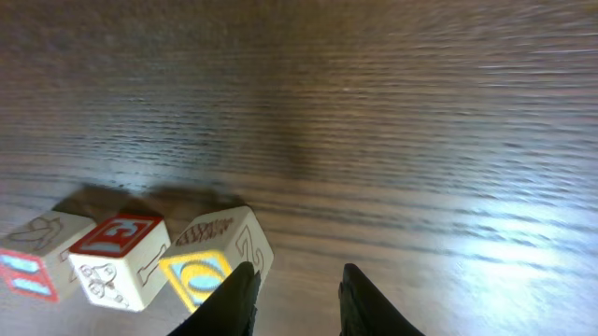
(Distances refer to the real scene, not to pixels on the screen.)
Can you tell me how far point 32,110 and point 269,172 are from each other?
0.374ft

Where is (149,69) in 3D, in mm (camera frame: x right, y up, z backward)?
(-57, 38, -116)

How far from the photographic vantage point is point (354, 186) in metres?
0.118

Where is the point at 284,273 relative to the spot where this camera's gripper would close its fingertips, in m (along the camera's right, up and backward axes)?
(-0.005, -0.016, -0.050)

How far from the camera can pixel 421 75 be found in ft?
0.316

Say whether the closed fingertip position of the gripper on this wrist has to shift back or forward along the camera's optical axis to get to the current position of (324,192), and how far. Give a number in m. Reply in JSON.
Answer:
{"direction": "forward", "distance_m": 0.027}

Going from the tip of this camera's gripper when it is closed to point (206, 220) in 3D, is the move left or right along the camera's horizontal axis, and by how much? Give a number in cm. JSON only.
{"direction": "left", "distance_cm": 3.9}

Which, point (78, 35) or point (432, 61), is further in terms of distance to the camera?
point (78, 35)

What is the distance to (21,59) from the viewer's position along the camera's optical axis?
127mm

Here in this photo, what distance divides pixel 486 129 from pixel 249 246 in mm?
96

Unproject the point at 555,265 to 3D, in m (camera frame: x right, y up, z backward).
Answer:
(0.098, -0.037, -0.113)

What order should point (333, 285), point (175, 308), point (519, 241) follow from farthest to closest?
point (175, 308) > point (333, 285) > point (519, 241)

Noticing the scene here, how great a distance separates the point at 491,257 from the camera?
118mm

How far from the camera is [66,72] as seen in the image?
0.125 meters

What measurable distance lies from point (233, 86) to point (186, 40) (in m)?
0.023

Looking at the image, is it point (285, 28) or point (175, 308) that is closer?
point (285, 28)

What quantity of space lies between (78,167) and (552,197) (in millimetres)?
199

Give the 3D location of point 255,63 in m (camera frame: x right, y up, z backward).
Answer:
(-0.014, 0.037, -0.106)

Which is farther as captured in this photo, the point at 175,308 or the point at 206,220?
the point at 175,308

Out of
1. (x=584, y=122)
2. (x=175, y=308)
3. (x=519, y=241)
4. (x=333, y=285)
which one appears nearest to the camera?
(x=584, y=122)

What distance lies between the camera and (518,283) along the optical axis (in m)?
0.120

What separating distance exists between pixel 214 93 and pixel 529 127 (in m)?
0.108

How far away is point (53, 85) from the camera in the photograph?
0.422ft

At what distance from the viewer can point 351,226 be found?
0.126 metres

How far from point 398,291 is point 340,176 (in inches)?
2.43

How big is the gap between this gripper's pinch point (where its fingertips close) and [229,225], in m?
0.041

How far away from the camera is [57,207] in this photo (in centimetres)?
16.1
